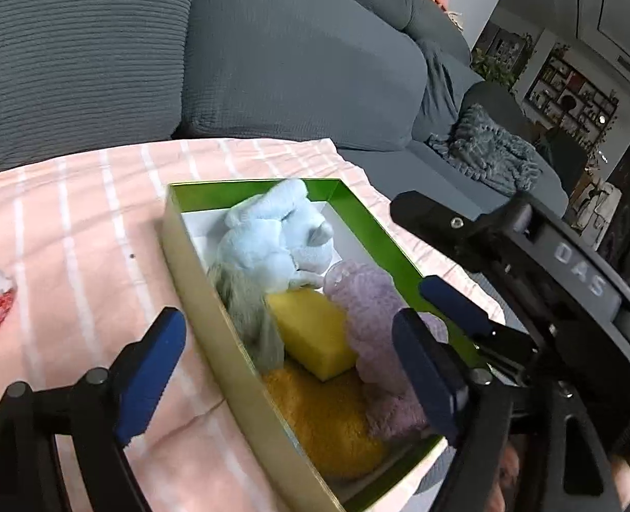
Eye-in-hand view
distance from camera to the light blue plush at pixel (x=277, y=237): 249 mm
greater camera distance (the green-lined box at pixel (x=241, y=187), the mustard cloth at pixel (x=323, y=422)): The green-lined box
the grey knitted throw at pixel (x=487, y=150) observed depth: 949 mm
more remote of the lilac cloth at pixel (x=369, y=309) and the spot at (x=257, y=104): The spot at (x=257, y=104)
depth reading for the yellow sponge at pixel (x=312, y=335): 212 mm
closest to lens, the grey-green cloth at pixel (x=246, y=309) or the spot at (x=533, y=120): The grey-green cloth at pixel (x=246, y=309)
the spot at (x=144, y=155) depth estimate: 329 mm
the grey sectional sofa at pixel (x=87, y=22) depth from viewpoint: 195 mm
